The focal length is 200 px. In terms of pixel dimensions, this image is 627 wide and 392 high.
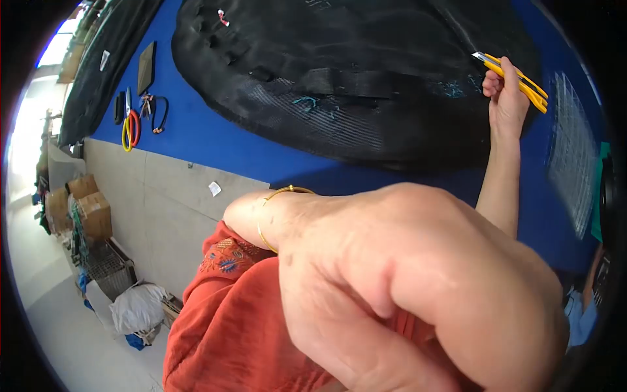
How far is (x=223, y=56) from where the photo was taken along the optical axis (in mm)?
249

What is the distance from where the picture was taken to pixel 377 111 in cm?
25.5

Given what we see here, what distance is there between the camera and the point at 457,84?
0.209 m

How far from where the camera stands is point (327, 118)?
269 millimetres

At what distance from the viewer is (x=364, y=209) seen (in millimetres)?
66

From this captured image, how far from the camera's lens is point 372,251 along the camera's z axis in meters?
0.067

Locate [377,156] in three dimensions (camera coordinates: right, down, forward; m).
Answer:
(0.098, -0.071, 0.277)

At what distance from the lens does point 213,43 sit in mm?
245

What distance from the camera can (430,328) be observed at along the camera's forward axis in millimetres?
73

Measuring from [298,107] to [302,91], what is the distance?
0.081ft

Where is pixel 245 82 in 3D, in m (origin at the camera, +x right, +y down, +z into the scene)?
(-0.104, -0.193, 0.263)

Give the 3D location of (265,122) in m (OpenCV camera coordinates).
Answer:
(-0.069, -0.125, 0.282)

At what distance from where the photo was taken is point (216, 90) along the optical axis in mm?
268
